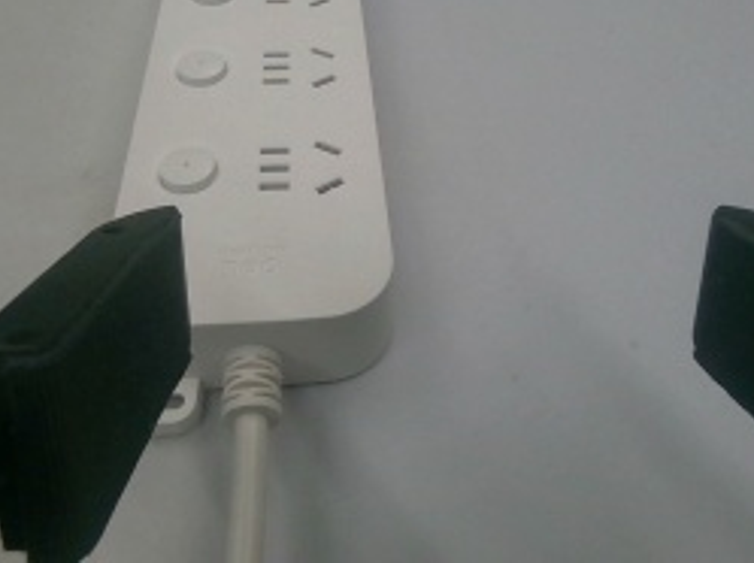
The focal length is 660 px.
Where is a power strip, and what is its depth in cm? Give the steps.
Position in the image: (255, 134)
Edge pixels: (126, 169), (375, 138)
Apparent size = √((375 − 126)² + (169 − 138)²) = 251 px
Actual size ≈ 6.7 cm
Distance from the camera = focal length × actual size ÷ apparent size = 660 × 6.7 ÷ 251 = 17.6 cm
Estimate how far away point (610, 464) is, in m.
0.16
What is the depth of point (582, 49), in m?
0.27
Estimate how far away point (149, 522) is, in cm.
14.4
